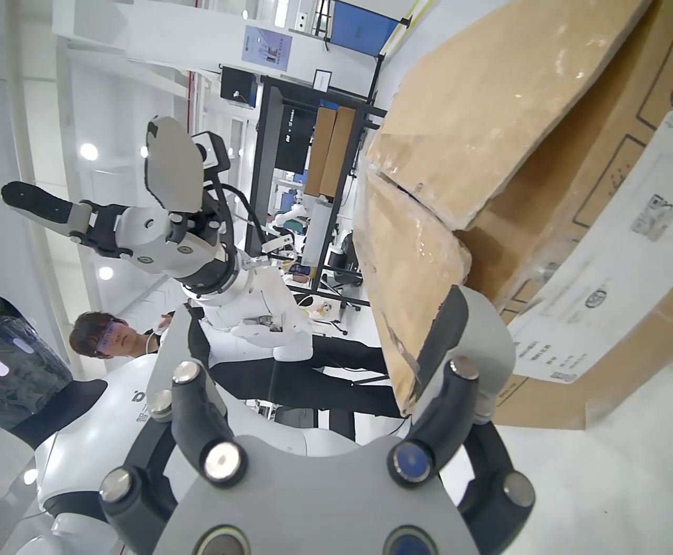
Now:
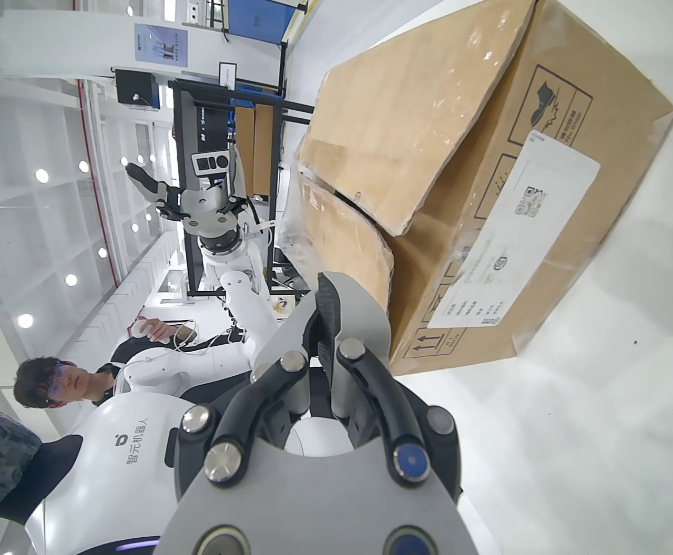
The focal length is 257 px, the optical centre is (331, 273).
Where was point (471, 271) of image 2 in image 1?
[553, 301]
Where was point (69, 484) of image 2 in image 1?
[82, 424]
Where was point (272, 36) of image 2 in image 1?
[371, 48]
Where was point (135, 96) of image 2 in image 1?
[236, 93]
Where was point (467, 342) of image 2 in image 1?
[524, 397]
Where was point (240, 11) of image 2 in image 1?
[344, 22]
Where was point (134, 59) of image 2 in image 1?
[241, 58]
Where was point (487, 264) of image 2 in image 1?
[577, 295]
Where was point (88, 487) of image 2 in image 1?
[98, 430]
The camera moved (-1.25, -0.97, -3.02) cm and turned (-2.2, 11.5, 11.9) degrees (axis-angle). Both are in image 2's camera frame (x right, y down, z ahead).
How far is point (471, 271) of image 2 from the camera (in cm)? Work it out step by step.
Match in image 1: (553, 301)
Lens distortion: too large to triangulate
Estimated depth ~ 16.3 cm
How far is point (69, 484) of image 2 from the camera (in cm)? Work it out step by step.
Match in image 1: (82, 424)
Lens distortion: too large to triangulate
Estimated depth ~ 32.8 cm
